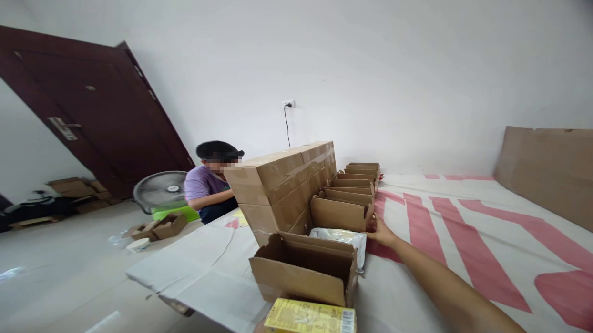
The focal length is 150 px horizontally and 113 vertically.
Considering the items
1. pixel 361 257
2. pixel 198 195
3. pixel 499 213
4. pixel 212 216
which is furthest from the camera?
pixel 198 195

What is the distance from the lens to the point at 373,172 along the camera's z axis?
0.812 m

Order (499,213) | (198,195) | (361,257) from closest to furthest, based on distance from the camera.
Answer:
(361,257), (499,213), (198,195)

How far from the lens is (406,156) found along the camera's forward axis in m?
1.155

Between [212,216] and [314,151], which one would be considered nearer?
[314,151]

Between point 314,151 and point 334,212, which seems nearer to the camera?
point 334,212

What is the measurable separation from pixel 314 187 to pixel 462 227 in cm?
60.8

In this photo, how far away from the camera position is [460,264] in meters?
0.322

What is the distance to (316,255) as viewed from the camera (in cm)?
39.7

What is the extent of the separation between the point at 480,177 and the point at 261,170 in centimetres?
142.2

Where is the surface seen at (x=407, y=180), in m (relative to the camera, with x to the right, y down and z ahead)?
(0.796, 0.136, 0.923)

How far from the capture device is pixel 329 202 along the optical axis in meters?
0.510

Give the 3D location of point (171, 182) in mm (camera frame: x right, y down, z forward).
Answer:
(-1382, 239, 2078)

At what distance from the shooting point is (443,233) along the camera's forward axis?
433mm

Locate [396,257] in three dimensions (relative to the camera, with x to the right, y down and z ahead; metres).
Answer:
(0.301, 0.366, 0.390)

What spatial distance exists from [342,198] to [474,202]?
706mm

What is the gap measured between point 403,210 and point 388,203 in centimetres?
7.8

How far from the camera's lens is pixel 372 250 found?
1.482ft

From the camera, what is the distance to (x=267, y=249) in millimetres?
384

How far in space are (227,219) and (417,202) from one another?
1013 mm

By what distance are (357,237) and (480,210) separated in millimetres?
628

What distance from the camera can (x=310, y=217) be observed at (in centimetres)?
60.2
